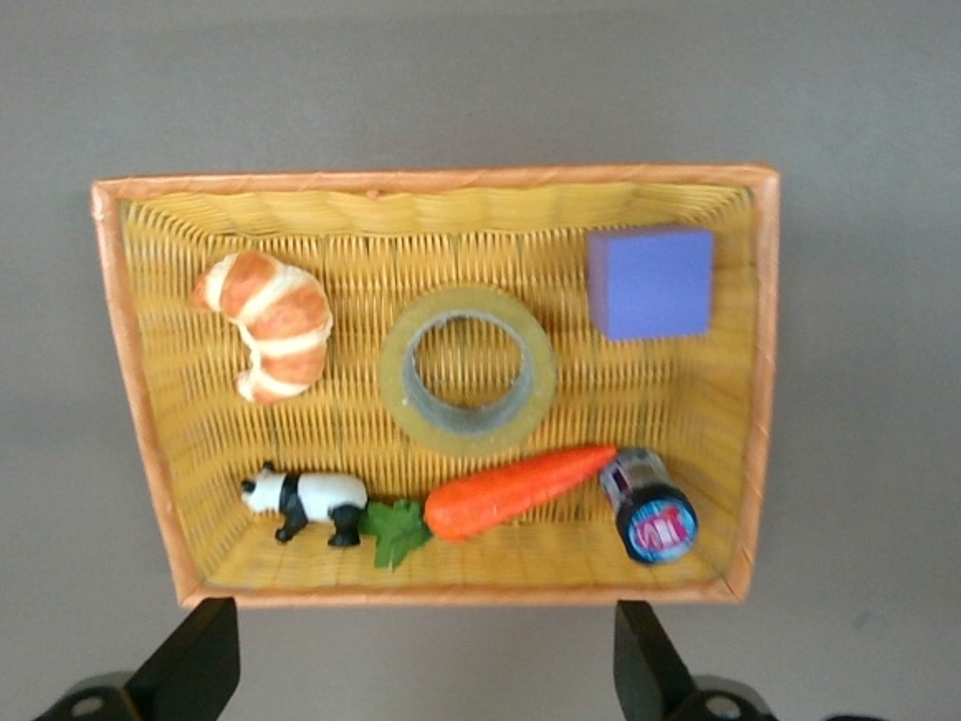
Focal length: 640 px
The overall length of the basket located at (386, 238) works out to 16 inches.
